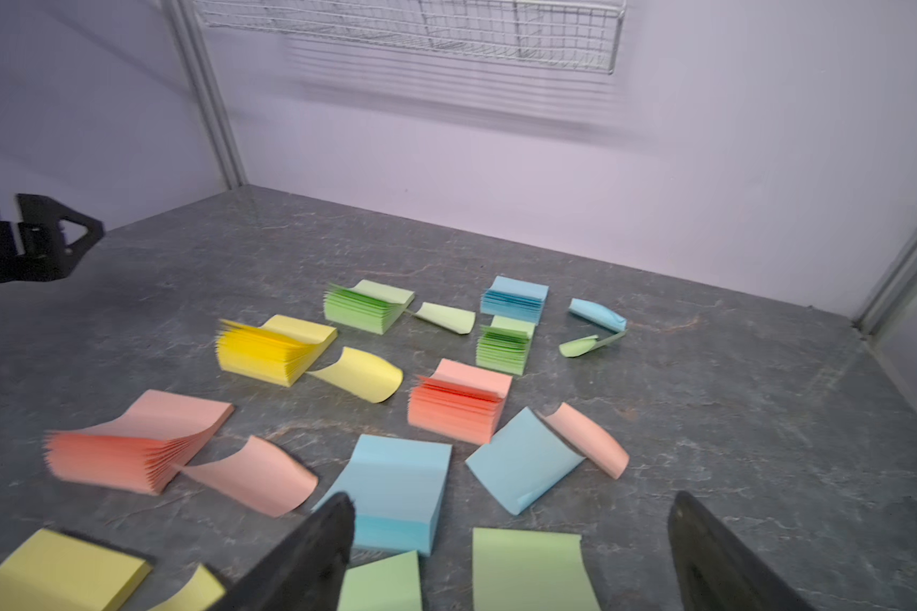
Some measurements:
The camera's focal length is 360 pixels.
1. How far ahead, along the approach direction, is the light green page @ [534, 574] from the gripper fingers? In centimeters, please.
8.0 centimeters
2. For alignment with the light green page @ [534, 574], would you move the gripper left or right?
right
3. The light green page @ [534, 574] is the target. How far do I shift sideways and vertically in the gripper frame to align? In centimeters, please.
right 1.6 centimeters / down 16.6 centimeters
